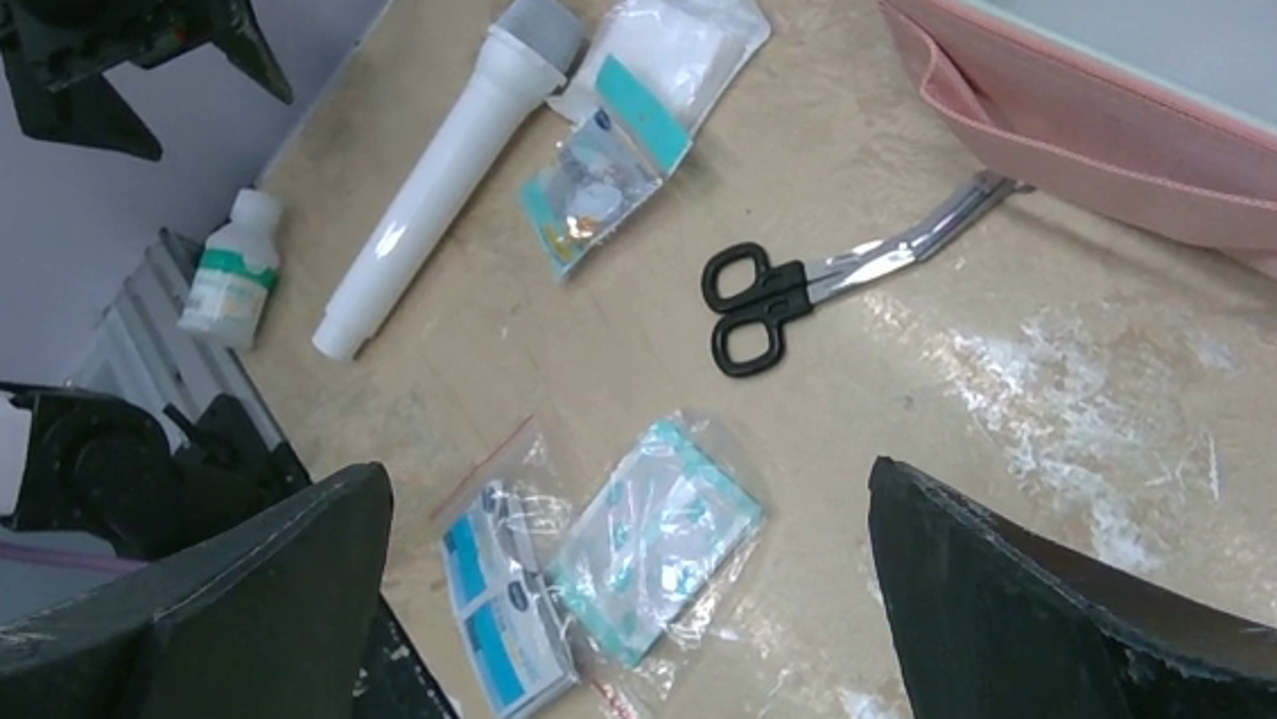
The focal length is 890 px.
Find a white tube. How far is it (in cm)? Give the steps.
Location: (511, 78)
Edges: (314, 340), (530, 50)
Size in the image = sqrt((530 - 314)**2 + (340 - 50)**2) = 362 px
Physical size ~ 20.0 cm
Depth = focal length * physical size / size in the image = 890 * 20.0 / 362 = 49.2 cm
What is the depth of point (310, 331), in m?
0.554
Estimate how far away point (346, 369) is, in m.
0.524
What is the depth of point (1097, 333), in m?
0.313
